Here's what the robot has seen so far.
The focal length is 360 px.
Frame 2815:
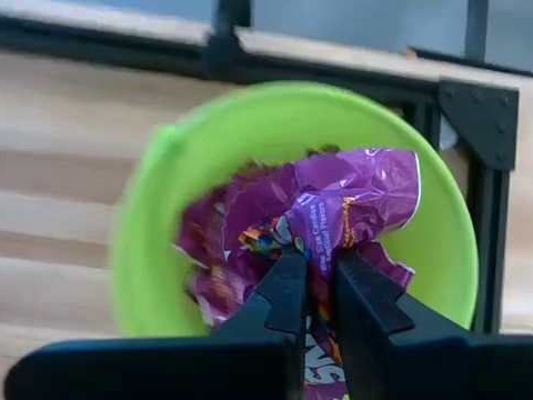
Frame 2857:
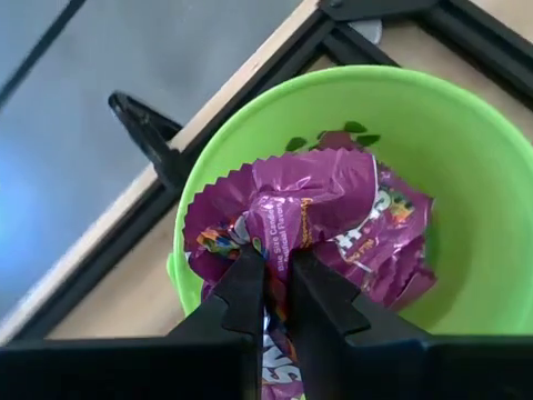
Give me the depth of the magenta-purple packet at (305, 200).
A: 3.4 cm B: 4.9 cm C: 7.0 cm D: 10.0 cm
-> D: 10.0 cm
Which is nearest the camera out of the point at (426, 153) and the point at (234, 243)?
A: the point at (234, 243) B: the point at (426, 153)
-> A: the point at (234, 243)
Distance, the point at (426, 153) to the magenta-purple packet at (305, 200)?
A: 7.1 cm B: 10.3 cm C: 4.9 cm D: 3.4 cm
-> B: 10.3 cm
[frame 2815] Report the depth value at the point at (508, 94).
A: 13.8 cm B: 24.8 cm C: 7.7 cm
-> B: 24.8 cm
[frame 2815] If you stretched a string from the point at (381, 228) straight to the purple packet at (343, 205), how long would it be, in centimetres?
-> 1.6 cm
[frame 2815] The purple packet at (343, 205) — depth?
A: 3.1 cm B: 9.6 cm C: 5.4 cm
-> B: 9.6 cm
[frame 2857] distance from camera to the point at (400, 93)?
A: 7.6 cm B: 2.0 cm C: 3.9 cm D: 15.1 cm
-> D: 15.1 cm
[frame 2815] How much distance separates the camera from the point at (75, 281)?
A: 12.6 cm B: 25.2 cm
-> B: 25.2 cm
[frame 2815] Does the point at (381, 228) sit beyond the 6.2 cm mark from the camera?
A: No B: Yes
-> B: Yes
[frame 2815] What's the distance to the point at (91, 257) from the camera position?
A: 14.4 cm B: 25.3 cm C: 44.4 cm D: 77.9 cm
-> B: 25.3 cm
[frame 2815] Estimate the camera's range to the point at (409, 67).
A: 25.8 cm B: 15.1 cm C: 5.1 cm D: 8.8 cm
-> A: 25.8 cm
